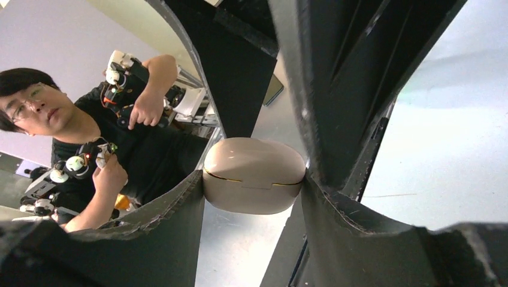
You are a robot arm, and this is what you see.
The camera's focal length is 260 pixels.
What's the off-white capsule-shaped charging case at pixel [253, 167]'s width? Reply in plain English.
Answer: That'd be about 4.8 cm.
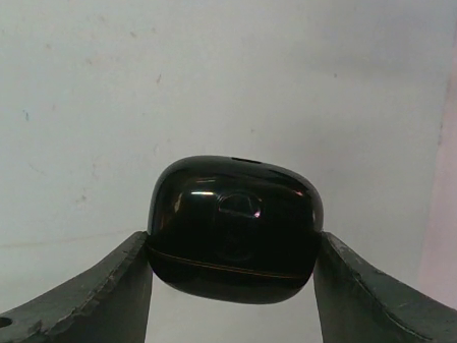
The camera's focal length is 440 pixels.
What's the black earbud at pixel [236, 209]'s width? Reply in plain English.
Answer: That'd be about 5.1 cm.
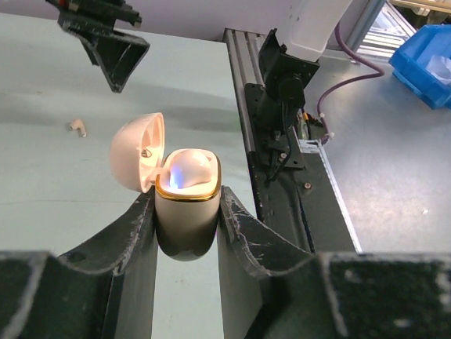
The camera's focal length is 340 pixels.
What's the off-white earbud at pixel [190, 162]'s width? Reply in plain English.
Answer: That'd be about 1.4 cm.
